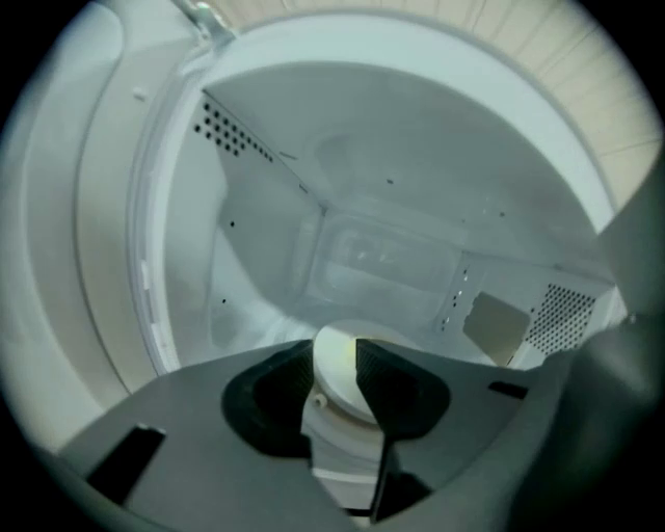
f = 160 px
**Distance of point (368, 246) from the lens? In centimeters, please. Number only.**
26.7

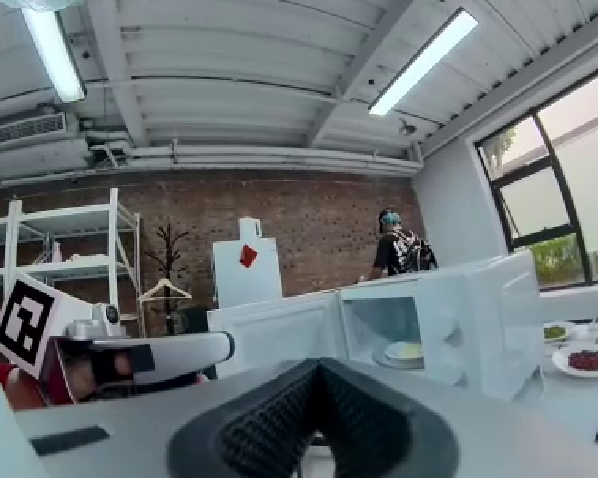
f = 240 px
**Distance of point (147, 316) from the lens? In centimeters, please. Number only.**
198.6

